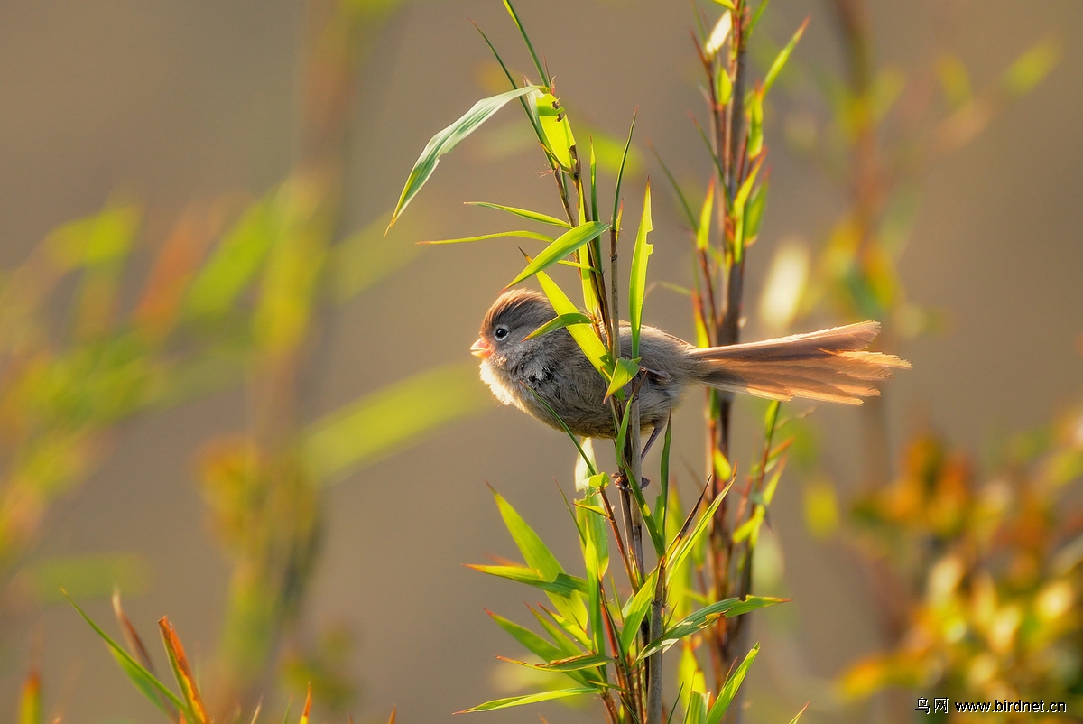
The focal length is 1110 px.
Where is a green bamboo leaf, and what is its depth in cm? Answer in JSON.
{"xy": [390, 420], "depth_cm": 40.5}
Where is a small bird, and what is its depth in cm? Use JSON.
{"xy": [665, 367], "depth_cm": 30.3}
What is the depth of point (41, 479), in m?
0.375
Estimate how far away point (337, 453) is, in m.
0.416
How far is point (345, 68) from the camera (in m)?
0.399
